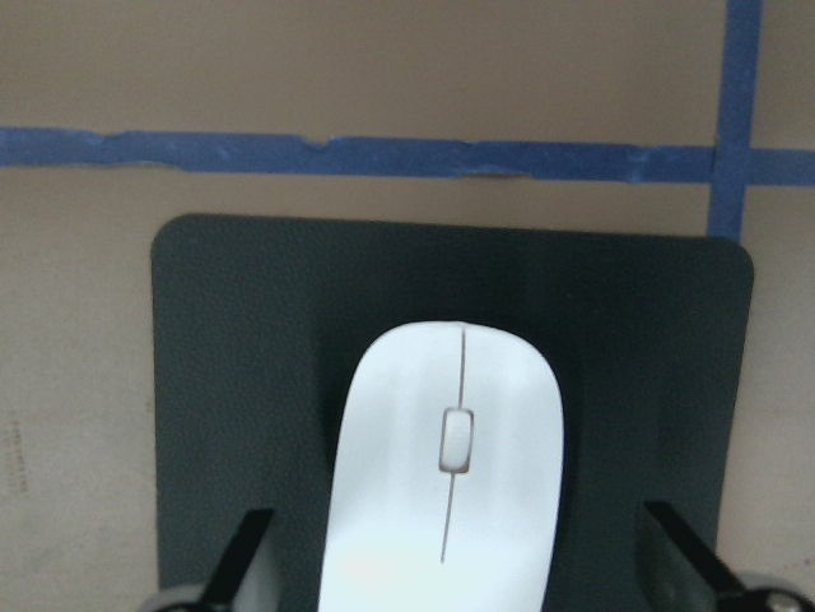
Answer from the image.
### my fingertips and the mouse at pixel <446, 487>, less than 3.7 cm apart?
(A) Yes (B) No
(A) Yes

